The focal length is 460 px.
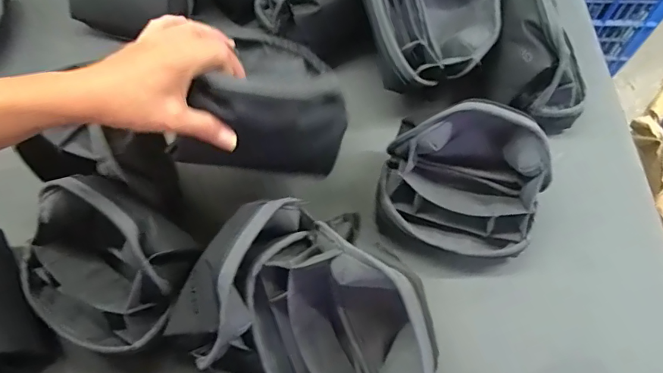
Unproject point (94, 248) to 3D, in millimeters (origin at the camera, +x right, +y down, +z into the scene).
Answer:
(-241, 63, 468)

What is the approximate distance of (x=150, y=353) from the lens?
47.0 cm

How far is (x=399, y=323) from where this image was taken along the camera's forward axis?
1.296ft

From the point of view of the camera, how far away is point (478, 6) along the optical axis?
572 mm

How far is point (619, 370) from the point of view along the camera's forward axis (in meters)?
0.440

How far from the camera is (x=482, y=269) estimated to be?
51.5cm

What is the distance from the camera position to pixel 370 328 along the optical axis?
405 mm

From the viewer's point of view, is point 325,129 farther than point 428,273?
No

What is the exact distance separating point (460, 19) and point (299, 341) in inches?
17.39

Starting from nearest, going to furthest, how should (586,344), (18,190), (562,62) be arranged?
(586,344)
(562,62)
(18,190)

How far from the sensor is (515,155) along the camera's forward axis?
1.507 ft

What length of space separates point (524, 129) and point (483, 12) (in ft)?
0.616

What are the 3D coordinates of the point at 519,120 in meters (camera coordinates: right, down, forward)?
(0.181, -0.064, 0.442)

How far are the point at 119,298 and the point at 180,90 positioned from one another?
22.0 centimetres

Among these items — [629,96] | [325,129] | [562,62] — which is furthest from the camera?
[629,96]

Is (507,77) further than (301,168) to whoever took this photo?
Yes

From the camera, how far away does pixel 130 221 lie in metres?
0.389

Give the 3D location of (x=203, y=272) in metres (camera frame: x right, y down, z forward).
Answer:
(-0.105, 0.070, 0.377)

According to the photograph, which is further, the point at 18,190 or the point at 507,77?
the point at 18,190

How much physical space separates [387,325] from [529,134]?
0.761 ft

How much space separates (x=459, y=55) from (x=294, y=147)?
0.262 metres

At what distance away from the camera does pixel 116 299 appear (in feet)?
1.428

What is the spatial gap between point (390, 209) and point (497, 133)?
13.8 cm
